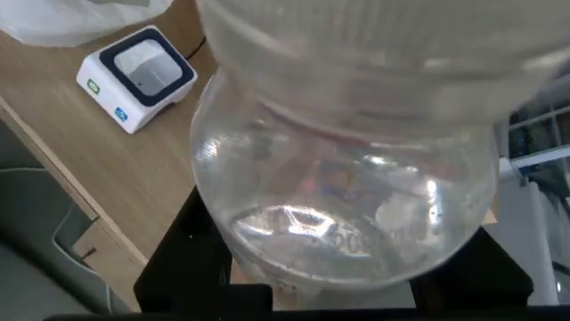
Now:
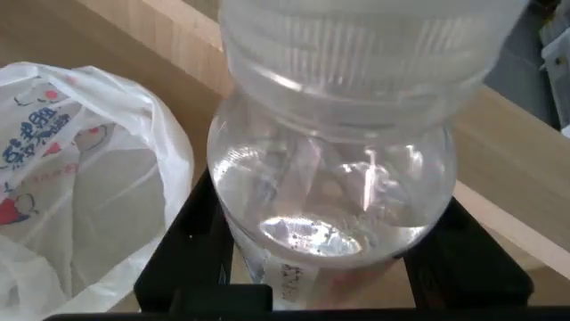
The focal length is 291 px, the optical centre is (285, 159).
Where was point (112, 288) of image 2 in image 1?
[103, 14]
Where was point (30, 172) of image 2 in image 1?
out of view
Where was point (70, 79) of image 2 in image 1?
out of view
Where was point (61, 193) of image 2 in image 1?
out of view
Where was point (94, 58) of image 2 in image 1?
out of view
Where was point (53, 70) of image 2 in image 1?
out of view
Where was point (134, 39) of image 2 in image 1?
out of view
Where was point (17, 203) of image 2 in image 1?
out of view
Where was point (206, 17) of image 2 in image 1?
out of view
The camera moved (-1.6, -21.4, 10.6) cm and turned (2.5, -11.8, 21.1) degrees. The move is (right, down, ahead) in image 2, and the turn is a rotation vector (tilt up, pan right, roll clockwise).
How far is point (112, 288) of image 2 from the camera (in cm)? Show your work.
In image 1: (103, 14)
Lens distortion: small
Corrected for the turn = (103, 14) rotated by (-2.5, 11.8, -21.1) degrees = (147, 99)
Shift in y = 99 − 288 = -189 px
Pixels from centre = 99 − 159 = -60 px
Depth = (focal length × move down − pixels from centre × move ahead) / shift = (291 × (-21.4) − (-60) × 10.6) / (-189) = (-6227.4 − (-636)) / (-189) = -5591.4 / (-189) = 29.6 cm
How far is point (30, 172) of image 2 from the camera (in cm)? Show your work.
In image 1: out of view, so can't triangulate
Depth by eye ≈ 37.4 cm
